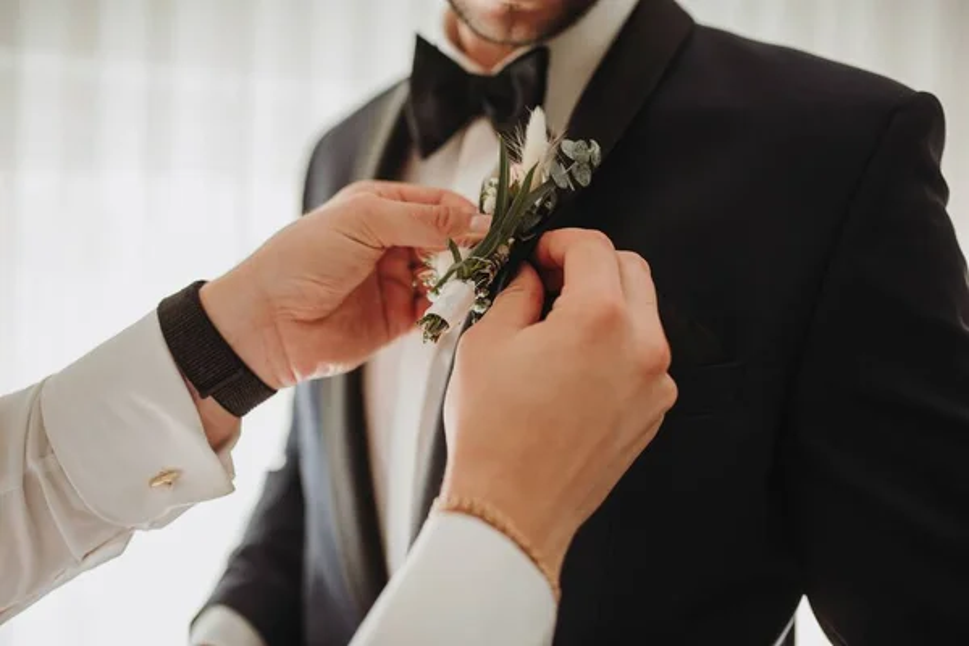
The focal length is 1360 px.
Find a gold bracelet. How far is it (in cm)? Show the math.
Position in the image: (501, 527)
Edge pixels: (441, 496), (561, 590)
Size in pixels = sqrt((561 - 441)^2 + (590 - 496)^2) = 152 px
Real size ≈ 6.8 cm
Distance from the camera = focal length * real size / size in pixels = 1360 * 6.8 / 152 = 60.8 cm
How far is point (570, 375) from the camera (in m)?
0.620
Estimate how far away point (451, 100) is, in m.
0.849
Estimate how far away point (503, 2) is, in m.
0.817
